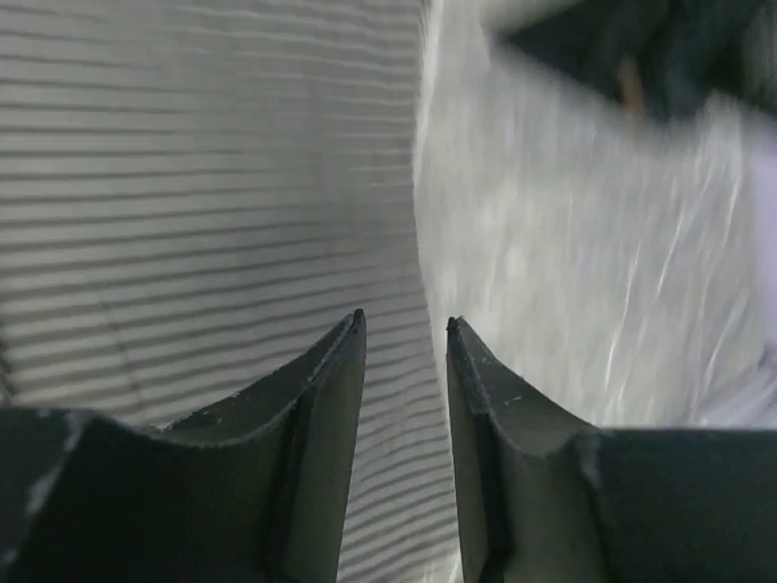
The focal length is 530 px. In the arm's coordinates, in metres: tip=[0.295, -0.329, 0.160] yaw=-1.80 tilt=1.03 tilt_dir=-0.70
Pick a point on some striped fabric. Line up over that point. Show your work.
Striped fabric: at (209, 95)
Going straight down, the gripper lands at: (250, 296)
Gap right in the picture ≈ -0.021 m
Gap up in the picture ≈ 0.096 m
Picture right, in the arm's axes = (cos(yaw), sin(yaw)) = (cos(-1.80), sin(-1.80)) = (-0.227, -0.974)
Picture up, in the arm's axes = (-sin(yaw), cos(yaw)) = (0.974, -0.227)
Move = gap right × picture right + gap up × picture up = -0.021 × (-0.227, -0.974) + 0.096 × (0.974, -0.227) = (0.098, -0.001) m
Goal = tip + move = (0.295, -0.329) + (0.098, -0.001) = (0.393, -0.330) m
Distance to move = √(0.098² + (-0.001)²) = 0.098 m
Lined up before moving (within 0.02 m)? 0.098 ≥ 0.02, so no
